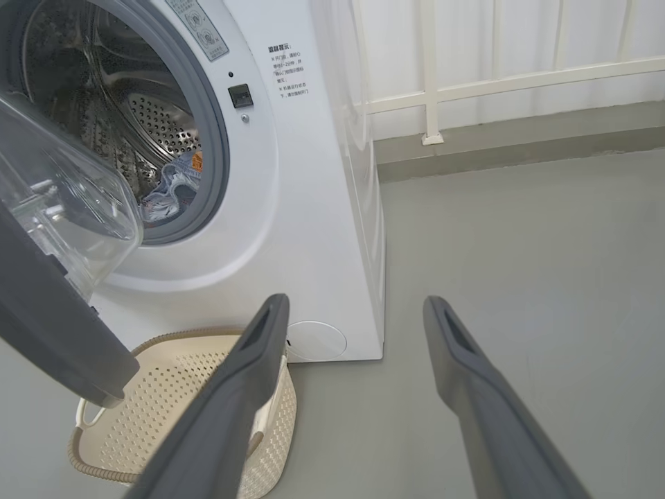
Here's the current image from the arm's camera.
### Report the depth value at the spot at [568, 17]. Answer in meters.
0.880 m

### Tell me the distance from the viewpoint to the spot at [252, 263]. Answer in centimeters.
45.2 cm

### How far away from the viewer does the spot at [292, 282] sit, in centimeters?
46.1 cm

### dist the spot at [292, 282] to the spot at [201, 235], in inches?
5.5 in

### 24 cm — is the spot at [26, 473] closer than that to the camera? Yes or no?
no

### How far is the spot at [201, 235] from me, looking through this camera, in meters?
0.461 m

